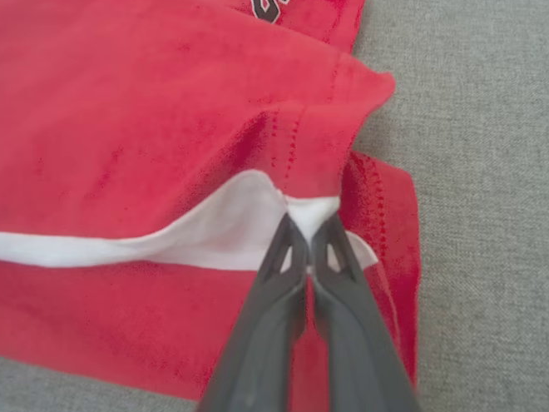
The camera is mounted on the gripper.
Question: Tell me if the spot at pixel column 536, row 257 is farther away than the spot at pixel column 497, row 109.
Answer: no

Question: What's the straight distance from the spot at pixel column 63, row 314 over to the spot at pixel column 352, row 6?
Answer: 6.6 inches

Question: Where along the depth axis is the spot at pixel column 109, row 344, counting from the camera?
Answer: 5.4 inches

